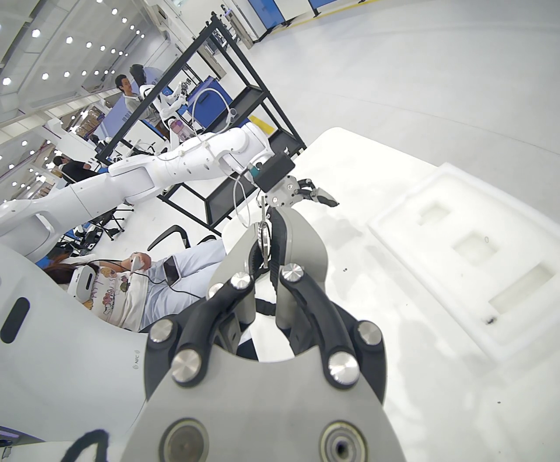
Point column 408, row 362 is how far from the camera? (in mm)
331
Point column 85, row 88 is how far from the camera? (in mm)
5425
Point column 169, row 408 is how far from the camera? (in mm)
50
